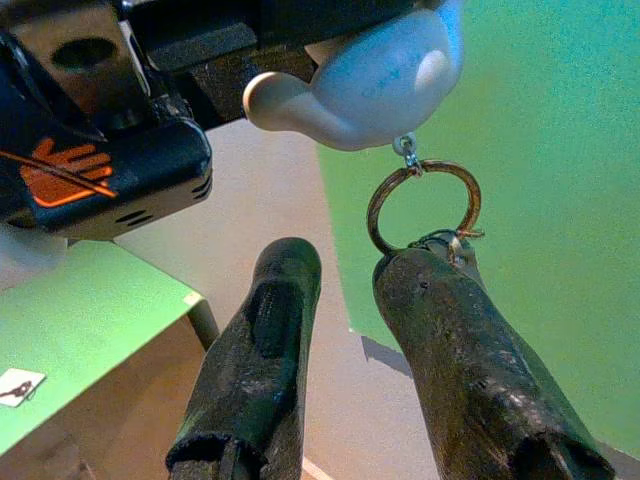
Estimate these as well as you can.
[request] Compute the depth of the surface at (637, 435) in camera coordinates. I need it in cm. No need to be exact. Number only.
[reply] 24
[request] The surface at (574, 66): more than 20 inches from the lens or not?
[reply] No
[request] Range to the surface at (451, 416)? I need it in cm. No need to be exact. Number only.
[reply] 6
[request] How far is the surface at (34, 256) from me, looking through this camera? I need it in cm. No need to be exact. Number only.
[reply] 7
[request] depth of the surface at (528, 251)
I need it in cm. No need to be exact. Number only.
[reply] 23
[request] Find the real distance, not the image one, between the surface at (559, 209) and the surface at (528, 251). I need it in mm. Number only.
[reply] 32
